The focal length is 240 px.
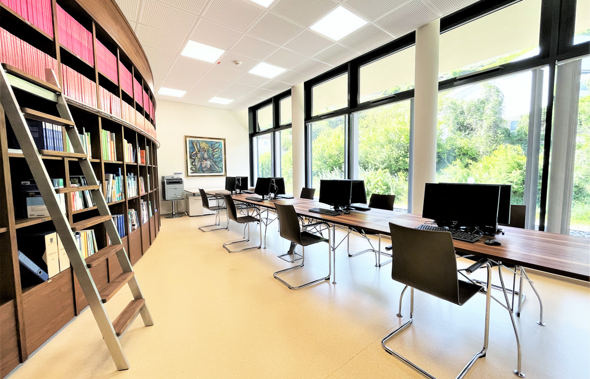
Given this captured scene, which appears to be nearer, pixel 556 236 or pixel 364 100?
pixel 556 236

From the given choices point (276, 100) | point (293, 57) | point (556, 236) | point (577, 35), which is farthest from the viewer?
point (276, 100)

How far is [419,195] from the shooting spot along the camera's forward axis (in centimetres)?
366

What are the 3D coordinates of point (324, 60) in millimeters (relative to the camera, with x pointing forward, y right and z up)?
(4473, 559, 2426)

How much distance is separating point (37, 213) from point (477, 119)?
4882mm

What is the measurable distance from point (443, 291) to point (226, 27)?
13.1ft

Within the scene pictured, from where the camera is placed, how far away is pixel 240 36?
142 inches

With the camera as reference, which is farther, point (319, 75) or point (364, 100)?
point (319, 75)

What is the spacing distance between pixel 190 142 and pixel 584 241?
307 inches

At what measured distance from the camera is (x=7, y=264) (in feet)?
4.86

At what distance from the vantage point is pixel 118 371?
1507 millimetres

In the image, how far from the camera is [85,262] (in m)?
1.47

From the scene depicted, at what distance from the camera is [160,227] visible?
213 inches

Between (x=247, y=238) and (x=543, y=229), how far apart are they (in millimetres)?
4229

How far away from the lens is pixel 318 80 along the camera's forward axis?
5680 mm

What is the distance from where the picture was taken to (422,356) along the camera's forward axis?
5.24ft

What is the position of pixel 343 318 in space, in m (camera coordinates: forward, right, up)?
(2.03, 0.41, -1.10)

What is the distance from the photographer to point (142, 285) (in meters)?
2.64

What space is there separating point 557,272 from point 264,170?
24.0 ft

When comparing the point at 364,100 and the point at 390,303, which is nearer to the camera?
the point at 390,303

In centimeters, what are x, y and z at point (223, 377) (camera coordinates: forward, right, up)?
(145, -43, -114)

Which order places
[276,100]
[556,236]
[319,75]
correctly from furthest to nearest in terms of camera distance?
[276,100], [319,75], [556,236]

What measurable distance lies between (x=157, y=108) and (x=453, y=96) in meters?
7.03
